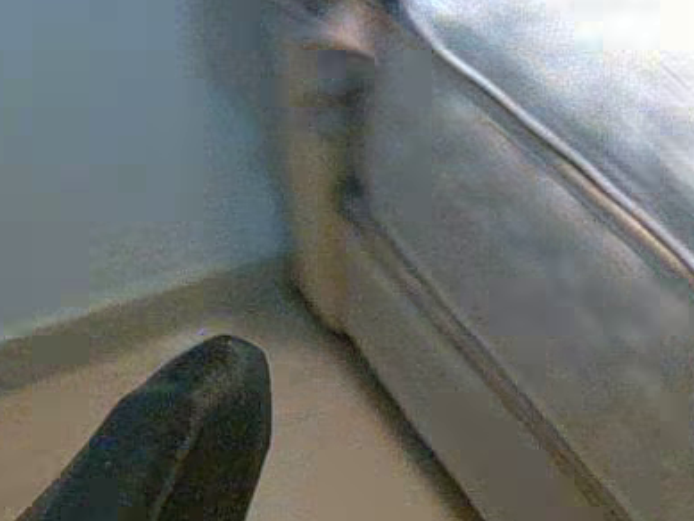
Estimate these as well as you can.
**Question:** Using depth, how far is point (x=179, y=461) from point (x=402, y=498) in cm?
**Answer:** 81.7

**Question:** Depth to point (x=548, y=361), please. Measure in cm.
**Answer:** 56.4

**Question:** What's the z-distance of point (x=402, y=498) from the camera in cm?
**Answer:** 83.8

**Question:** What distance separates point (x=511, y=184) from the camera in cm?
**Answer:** 55.5

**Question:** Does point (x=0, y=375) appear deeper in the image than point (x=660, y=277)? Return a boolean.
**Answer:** True

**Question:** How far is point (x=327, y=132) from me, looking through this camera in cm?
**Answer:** 82.7

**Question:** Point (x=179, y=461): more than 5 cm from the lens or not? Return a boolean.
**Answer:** True

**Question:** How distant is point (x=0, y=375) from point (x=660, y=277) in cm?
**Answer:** 86.3

